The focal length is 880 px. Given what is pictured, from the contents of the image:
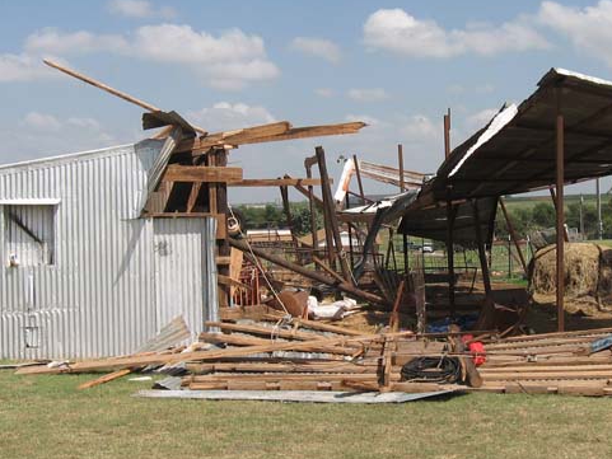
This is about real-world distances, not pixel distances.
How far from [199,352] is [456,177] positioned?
6.52 metres

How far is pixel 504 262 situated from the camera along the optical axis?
40538 millimetres

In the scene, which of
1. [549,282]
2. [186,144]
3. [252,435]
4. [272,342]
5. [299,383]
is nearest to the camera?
[252,435]

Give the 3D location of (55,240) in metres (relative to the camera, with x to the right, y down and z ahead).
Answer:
(-4.38, 0.20, 16.00)

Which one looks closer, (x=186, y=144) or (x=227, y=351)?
(x=227, y=351)

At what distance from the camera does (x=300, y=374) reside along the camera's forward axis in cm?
1210

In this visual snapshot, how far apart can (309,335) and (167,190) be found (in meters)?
3.87

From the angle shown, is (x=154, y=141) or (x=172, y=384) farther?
(x=154, y=141)

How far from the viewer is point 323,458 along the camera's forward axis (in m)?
8.15

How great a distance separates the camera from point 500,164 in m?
17.8

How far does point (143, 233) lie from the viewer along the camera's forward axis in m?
15.9

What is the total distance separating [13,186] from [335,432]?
9.20m

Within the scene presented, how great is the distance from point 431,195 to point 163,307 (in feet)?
19.9

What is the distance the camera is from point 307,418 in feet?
32.8

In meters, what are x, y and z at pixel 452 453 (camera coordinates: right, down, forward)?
(1.35, 2.07, 8.09)

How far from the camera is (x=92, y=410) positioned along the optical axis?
36.5ft

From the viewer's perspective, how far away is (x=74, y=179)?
631 inches

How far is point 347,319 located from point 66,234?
610 centimetres

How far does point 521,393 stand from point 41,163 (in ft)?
31.3

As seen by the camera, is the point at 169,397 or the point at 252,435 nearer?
the point at 252,435

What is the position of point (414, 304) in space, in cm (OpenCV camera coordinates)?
(248, 172, 2012)

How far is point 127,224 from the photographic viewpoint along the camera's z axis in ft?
52.1

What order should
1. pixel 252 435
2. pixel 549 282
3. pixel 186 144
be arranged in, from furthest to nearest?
pixel 549 282 > pixel 186 144 > pixel 252 435
